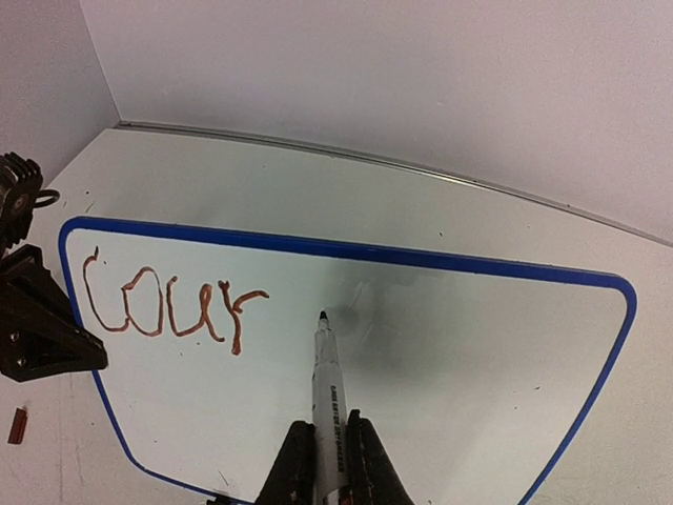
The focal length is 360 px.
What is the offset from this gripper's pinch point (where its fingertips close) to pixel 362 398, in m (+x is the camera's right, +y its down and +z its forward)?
(0.014, 0.019, 0.072)

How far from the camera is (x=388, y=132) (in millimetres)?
490

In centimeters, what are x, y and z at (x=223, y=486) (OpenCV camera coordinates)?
(-7.6, 16.8, 21.7)

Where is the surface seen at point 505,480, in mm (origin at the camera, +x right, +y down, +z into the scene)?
(109, 140, 176)

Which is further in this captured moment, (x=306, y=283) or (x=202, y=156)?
(x=202, y=156)

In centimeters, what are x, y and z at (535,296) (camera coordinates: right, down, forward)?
(8.6, 1.8, 13.4)

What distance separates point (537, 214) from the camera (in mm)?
430

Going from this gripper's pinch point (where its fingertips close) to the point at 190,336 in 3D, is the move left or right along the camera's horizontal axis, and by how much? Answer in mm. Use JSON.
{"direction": "left", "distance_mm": 71}

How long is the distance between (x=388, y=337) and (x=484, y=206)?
0.350 meters

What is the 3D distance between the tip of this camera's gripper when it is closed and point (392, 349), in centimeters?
6.5

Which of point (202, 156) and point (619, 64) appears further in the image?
point (202, 156)

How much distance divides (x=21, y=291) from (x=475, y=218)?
45.7 centimetres

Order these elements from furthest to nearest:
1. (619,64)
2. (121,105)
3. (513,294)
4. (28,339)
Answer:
(121,105), (619,64), (28,339), (513,294)

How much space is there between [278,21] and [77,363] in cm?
44.6

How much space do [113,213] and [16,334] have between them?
0.329 meters

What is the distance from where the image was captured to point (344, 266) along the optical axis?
0.142m

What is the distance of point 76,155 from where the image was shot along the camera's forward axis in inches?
22.69

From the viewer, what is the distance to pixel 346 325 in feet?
0.499

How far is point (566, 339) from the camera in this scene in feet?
0.455

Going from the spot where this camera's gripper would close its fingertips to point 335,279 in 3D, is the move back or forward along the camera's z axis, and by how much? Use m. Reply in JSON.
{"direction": "forward", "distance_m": 0.051}

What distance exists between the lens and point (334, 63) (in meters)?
0.433

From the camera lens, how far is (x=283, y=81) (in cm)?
47.9

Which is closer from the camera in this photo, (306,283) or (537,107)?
(306,283)

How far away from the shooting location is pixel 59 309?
0.592 feet

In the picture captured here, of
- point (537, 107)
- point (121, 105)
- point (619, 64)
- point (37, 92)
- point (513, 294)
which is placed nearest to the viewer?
point (513, 294)

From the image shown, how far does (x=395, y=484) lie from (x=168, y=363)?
6.10 inches

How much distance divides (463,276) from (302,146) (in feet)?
1.494
